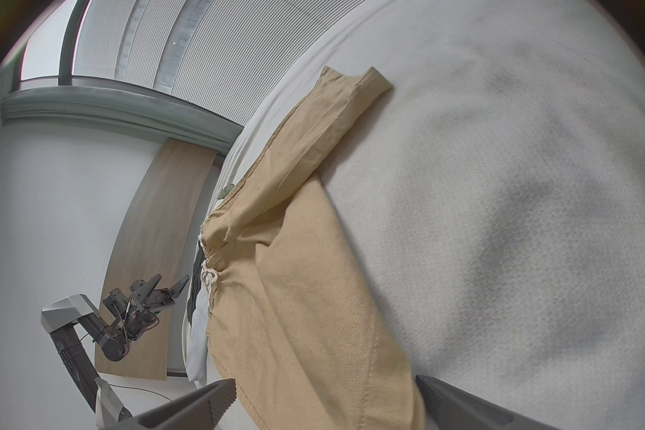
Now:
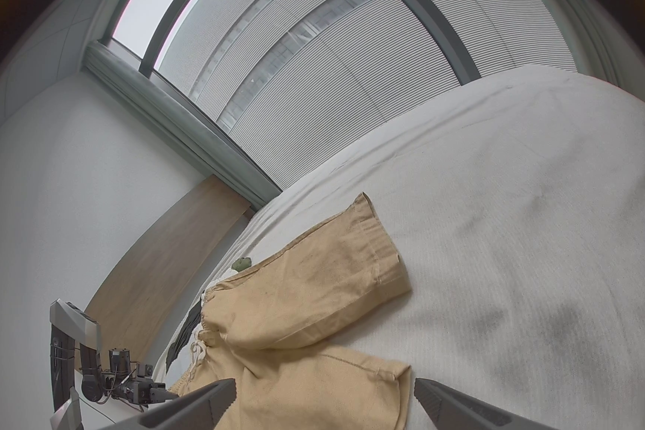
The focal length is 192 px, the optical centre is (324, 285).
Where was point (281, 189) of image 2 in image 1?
[243, 124]
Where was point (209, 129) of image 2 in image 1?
[149, 96]
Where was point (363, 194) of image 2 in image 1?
[326, 67]
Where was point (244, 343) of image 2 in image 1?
[249, 212]
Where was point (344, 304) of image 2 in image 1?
[335, 117]
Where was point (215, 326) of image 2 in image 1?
[218, 236]
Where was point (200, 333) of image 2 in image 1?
[207, 261]
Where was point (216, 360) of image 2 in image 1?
[230, 270]
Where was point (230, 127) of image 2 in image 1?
[169, 89]
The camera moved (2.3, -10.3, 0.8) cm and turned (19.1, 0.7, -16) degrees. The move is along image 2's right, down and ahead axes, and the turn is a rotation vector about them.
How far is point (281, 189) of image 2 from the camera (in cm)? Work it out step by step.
Match in image 1: (243, 124)
Lens distortion: too large to triangulate
Estimated depth ≈ 134.9 cm
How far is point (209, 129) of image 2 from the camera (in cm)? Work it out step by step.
Match in image 1: (149, 96)
Lens distortion: too large to triangulate
Estimated depth ≈ 93.6 cm
